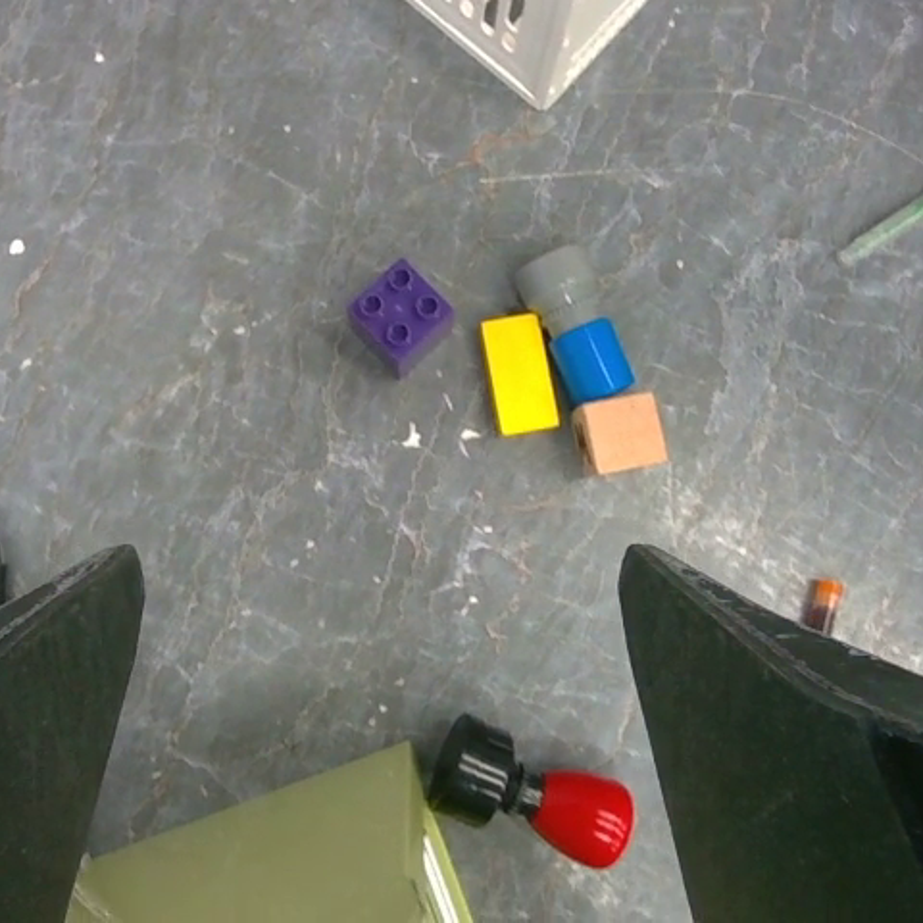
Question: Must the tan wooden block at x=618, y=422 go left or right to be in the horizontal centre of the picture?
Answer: Left

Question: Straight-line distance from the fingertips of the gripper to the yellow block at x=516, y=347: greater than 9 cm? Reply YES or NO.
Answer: YES

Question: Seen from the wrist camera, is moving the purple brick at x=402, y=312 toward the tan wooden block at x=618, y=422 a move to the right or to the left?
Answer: Right

